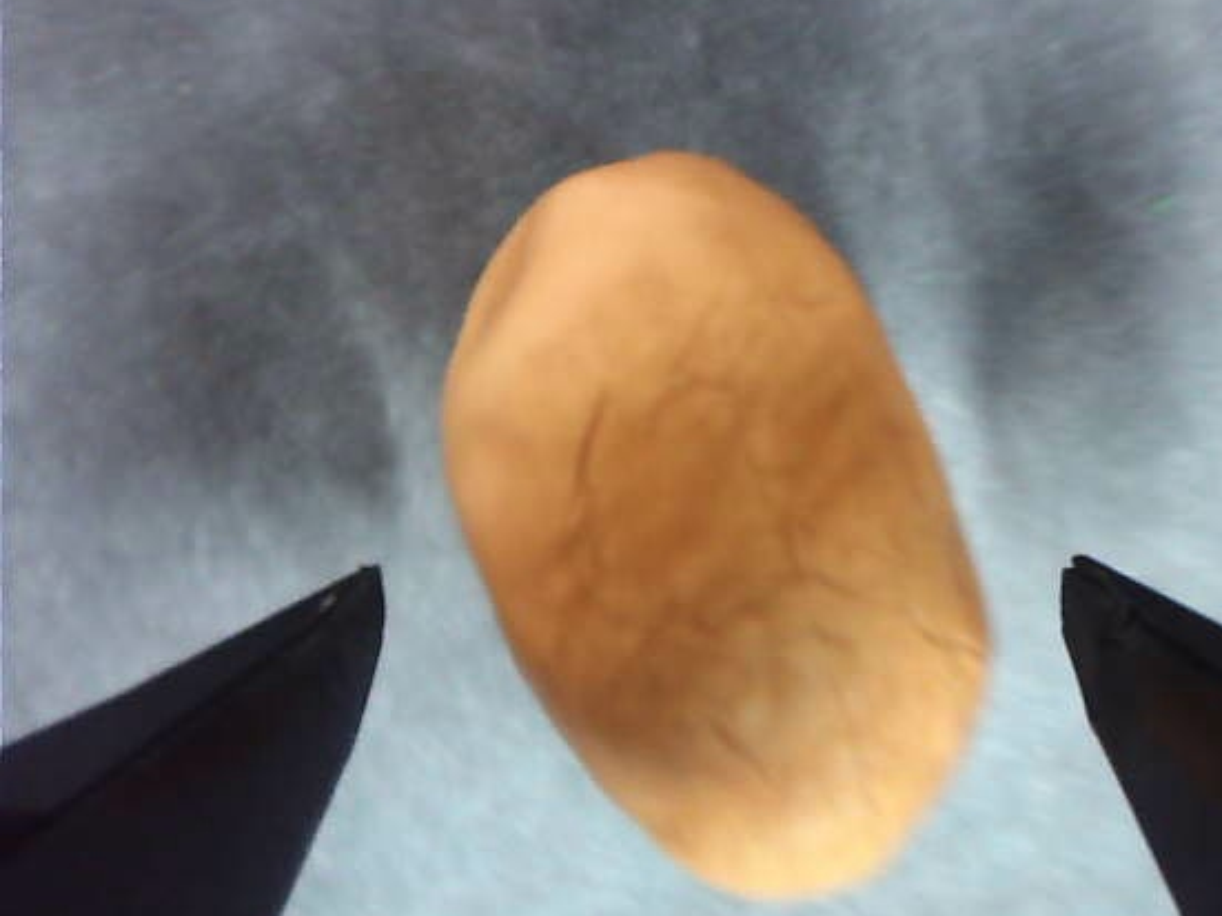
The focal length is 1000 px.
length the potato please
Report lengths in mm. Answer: about 91 mm
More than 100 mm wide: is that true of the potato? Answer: no
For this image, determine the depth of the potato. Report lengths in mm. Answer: about 110 mm
